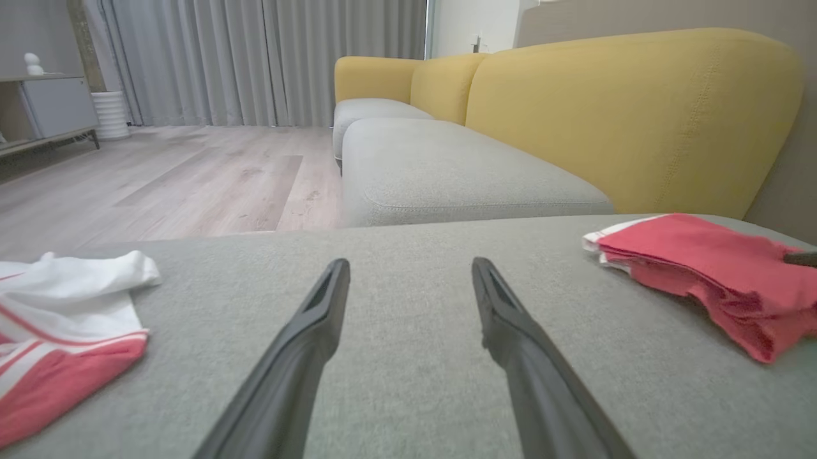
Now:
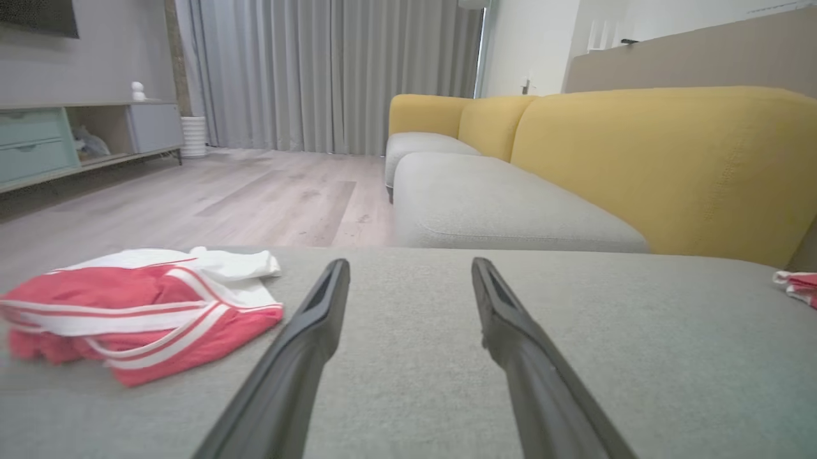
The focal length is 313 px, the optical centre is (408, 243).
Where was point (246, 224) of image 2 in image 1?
[176, 211]
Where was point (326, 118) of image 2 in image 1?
[265, 87]
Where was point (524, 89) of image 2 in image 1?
[475, 47]
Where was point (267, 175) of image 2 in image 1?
[200, 154]
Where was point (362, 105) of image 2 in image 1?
[304, 71]
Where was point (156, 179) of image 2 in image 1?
[67, 167]
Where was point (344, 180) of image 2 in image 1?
[289, 154]
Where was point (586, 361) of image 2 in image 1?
[575, 368]
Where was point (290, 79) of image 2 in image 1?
[219, 43]
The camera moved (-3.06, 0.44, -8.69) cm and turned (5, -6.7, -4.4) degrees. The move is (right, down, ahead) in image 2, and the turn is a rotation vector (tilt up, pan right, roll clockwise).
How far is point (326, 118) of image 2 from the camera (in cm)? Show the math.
Match in image 1: (265, 87)
Lens distortion: small
With the camera's turn undone = (265, 87) rotated by (-5, 6.7, 4.4) degrees = (322, 117)
Shift in x = 322 - 326 = -4 px, too small to triangulate
Depth by eye ≈ 344.0 cm
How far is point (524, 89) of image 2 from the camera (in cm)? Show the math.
Match in image 1: (475, 47)
Lens distortion: small
With the camera's turn undone = (475, 47) rotated by (-5, 6.7, 4.4) degrees = (524, 84)
Shift in y = 84 - 89 = -5 px, too small to triangulate
Depth by eye ≈ 219.3 cm
